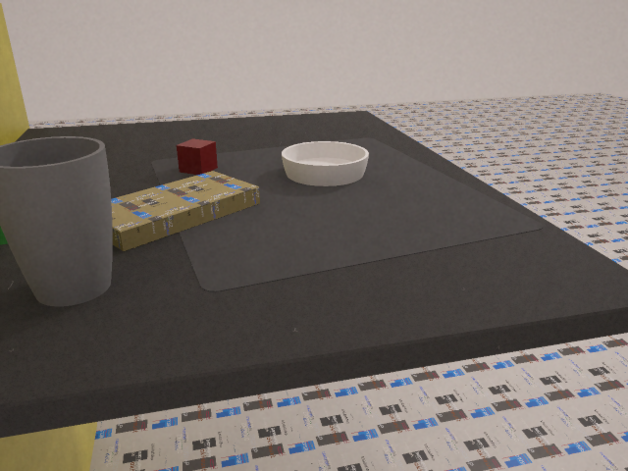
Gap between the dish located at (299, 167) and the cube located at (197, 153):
4 inches
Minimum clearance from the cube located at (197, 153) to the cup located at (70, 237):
12 inches
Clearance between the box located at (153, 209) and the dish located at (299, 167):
3 inches
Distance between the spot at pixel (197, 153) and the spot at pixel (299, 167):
6 inches
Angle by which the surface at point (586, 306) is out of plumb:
90°
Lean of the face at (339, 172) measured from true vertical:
9°
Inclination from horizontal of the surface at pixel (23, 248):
83°
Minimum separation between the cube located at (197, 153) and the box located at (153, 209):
2 inches
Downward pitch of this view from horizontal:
25°
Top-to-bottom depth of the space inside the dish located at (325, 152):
1 inch
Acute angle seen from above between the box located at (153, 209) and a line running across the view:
47°
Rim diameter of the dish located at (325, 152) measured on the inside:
5 inches
